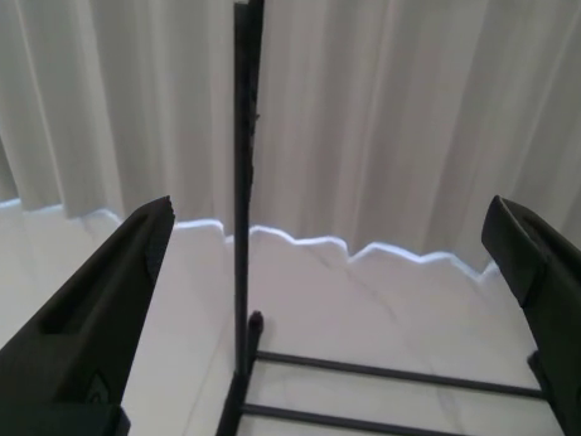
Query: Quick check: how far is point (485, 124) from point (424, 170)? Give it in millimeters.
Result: 211 mm.
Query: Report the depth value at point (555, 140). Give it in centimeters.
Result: 112.5 cm.
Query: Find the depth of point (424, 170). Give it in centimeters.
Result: 123.4 cm.
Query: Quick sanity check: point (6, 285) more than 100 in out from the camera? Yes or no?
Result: No.
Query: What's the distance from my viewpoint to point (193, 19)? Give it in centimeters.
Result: 111.8 cm.
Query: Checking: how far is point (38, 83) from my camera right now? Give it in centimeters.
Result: 118.5 cm.
